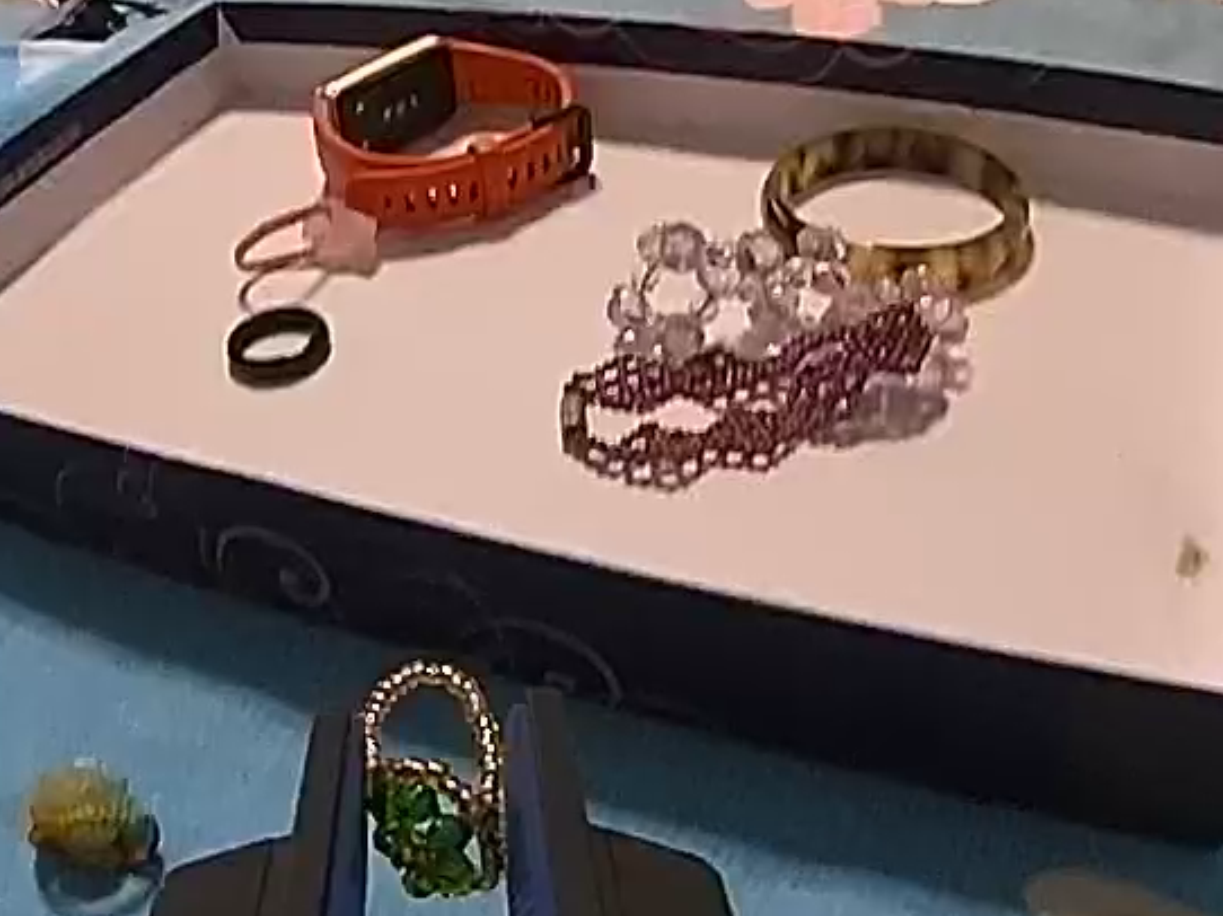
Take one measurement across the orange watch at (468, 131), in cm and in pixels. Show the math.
Actual span ≈ 6.9 cm
Edges: (317, 131), (590, 131)
Span in the image = 590 − 317 = 273 px
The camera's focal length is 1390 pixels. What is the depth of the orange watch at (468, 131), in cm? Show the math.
Depth = focal length × actual span ÷ span in the image = 1390 × 6.9 ÷ 273 = 35.1 cm
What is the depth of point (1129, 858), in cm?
16.8
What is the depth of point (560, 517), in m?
0.244
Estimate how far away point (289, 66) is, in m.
0.397
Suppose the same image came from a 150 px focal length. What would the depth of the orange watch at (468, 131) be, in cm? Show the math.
Depth = focal length × actual span ÷ span in the image = 150 × 6.9 ÷ 273 = 3.8 cm
